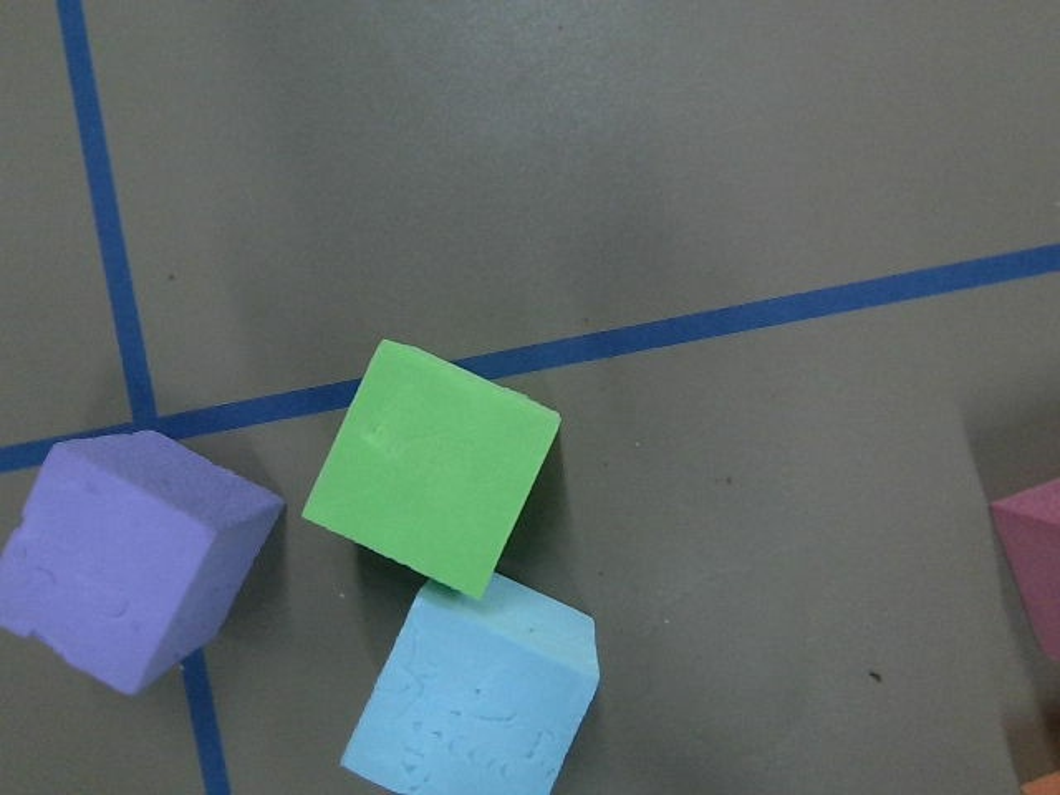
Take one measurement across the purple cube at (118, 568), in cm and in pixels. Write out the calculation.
Real span ~ 7.9 cm
Edge pixels: (70, 663), (183, 445)
Apparent span = sqrt((183 - 70)**2 + (663 - 445)**2) = 246 px
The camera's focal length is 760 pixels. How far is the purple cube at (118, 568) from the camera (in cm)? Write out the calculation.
Distance = focal length * real span / apparent span = 760 * 7.9 / 246 = 24.4 cm
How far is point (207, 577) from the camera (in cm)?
24.4
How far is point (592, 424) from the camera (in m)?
0.284
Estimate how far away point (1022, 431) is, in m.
0.277
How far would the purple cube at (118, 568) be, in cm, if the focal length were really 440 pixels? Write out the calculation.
Distance = focal length * real span / apparent span = 440 * 7.9 / 246 = 14.1 cm
